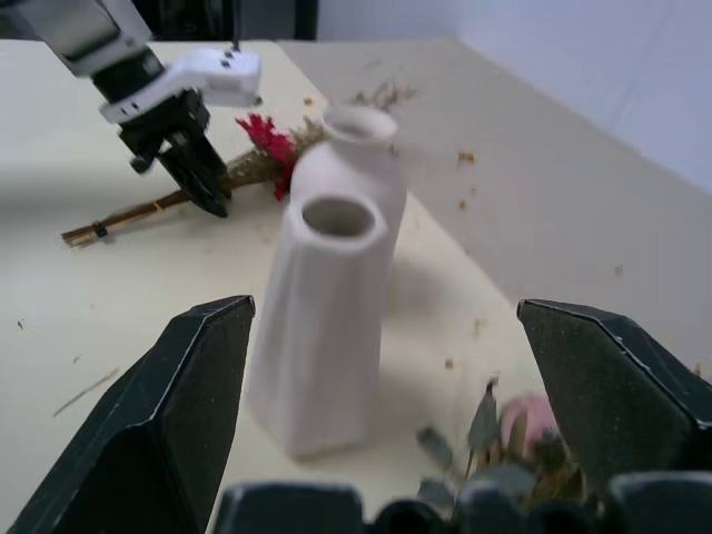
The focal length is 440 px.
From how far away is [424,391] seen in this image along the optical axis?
292 millimetres

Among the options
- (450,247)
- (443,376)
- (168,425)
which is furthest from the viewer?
(450,247)

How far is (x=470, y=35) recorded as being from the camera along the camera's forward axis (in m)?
0.793

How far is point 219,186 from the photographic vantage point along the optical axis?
1.254 ft

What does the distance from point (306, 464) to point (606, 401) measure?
0.204 m

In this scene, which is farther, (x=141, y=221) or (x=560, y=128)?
(x=560, y=128)

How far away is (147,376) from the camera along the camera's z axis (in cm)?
6.5

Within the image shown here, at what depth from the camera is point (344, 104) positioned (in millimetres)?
602

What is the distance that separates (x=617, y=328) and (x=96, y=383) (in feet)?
0.910

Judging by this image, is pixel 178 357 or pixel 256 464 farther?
pixel 256 464

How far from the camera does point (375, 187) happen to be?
26.2cm

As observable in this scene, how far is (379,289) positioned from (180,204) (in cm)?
26.8

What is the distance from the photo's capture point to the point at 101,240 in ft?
1.132

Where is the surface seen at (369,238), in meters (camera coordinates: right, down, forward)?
(0.008, -0.011, 0.176)

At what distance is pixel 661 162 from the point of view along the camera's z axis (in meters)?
0.571

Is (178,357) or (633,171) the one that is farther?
(633,171)

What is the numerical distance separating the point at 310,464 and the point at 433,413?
0.085m

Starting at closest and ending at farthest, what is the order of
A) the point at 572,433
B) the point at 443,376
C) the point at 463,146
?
the point at 572,433 < the point at 443,376 < the point at 463,146

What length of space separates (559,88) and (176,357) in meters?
0.752

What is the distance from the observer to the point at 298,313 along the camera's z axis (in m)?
0.189

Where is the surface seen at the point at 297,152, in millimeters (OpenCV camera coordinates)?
(-50, -105, 406)

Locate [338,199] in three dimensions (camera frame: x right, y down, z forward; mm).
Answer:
(-6, -29, 195)

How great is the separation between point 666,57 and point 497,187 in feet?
0.927
